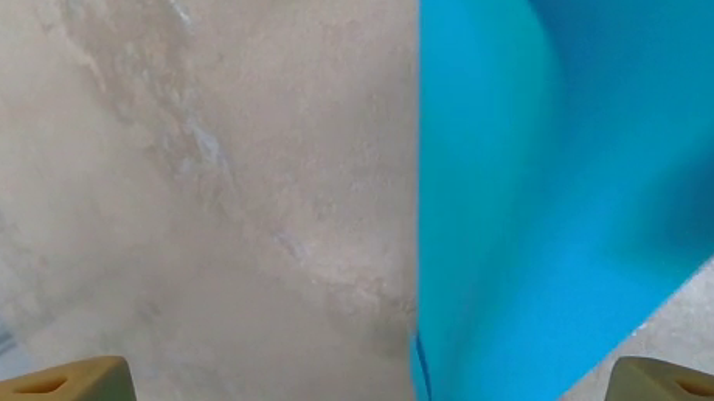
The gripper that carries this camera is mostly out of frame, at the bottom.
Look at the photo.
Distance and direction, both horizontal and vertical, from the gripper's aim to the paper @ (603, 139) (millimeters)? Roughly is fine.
Right by 39 mm, then up by 30 mm
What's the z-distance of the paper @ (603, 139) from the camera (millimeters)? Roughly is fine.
103 mm
